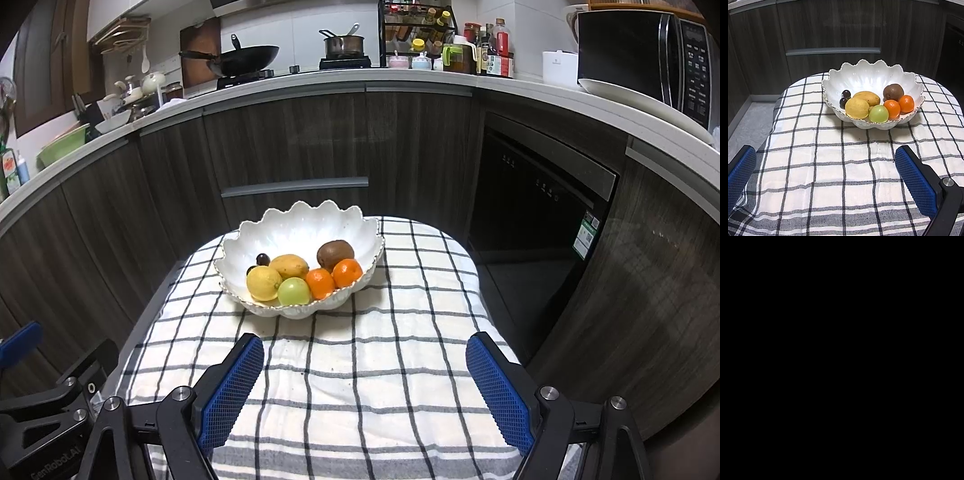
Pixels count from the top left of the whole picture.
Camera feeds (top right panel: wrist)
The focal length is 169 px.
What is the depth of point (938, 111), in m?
0.42
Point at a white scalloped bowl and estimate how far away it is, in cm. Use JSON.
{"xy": [865, 76], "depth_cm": 55.0}
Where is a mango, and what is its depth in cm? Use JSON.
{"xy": [867, 97], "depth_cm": 44.0}
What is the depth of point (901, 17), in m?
0.81
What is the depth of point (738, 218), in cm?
22.9
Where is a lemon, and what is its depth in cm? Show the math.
Position in the image: (857, 108)
Opposite edges: (845, 104), (868, 112)
Apparent size = √((868 - 845)² + (112 - 104)²) = 24 px
Real size ≈ 6.0 cm
Distance = focal length · real size / apparent size = 169 · 6.0 / 24 = 42.2 cm
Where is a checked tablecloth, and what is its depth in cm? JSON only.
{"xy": [827, 172], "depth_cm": 32.1}
